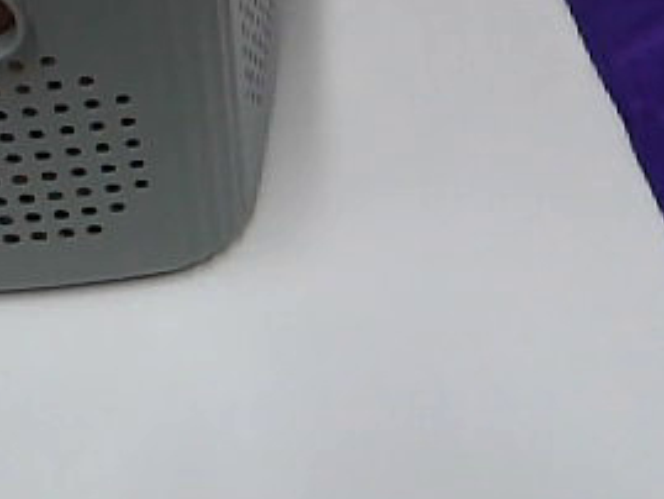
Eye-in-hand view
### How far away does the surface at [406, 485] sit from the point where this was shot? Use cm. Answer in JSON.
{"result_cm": 41.4}

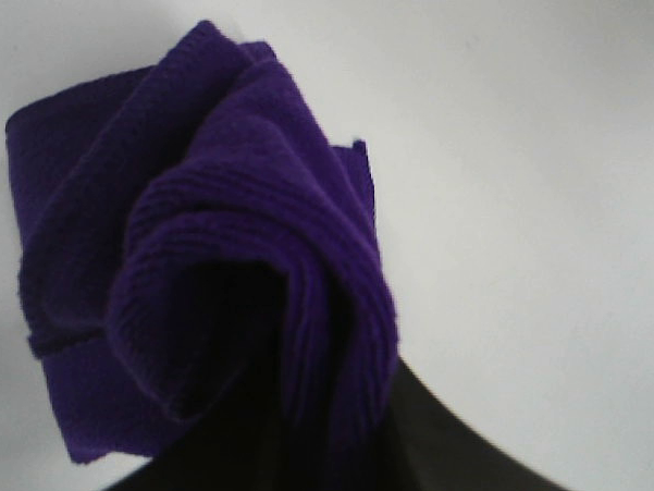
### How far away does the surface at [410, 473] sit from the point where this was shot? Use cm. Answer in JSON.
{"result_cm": 6.7}

